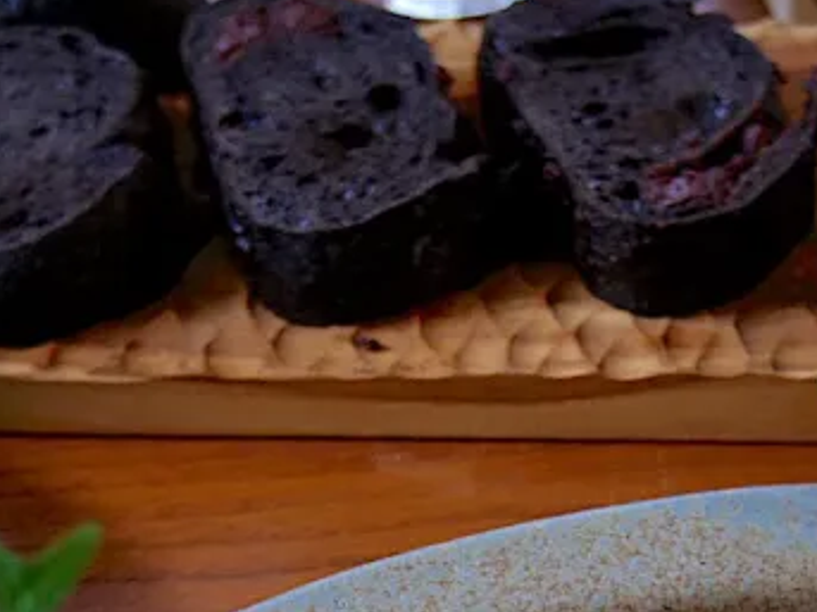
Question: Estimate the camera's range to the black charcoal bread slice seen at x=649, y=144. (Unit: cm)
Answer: The camera is 55.6cm from the black charcoal bread slice seen at x=649, y=144.

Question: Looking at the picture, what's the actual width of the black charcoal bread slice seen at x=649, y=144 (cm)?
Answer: About 6.8cm, judging by the image.

